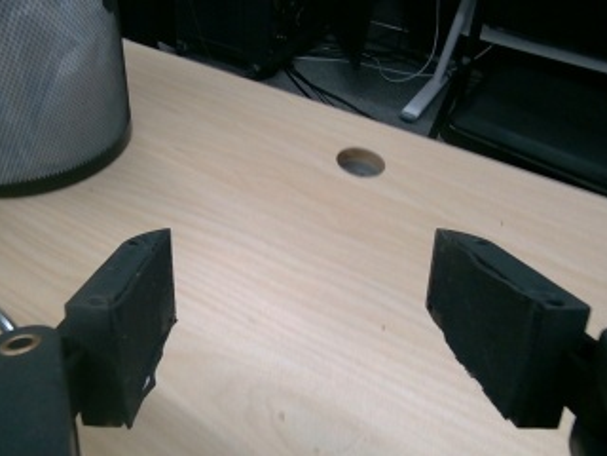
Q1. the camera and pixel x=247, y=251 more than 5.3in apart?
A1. yes

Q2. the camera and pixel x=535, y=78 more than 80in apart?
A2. no

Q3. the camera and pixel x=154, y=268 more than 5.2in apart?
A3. no

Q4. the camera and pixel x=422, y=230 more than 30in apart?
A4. no

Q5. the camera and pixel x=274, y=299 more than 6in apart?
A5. yes

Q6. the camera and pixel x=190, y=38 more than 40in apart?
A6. yes

